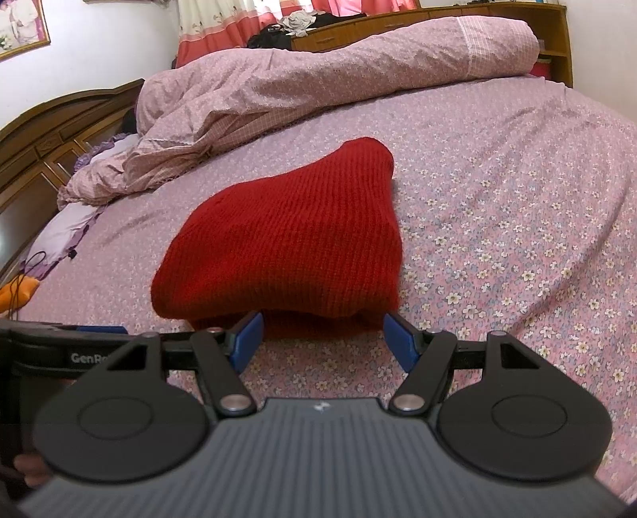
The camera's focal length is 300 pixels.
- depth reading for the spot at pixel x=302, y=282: 7.5 in
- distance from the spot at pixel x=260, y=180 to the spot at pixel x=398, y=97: 21.2 in
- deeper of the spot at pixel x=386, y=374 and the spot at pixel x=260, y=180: the spot at pixel x=260, y=180
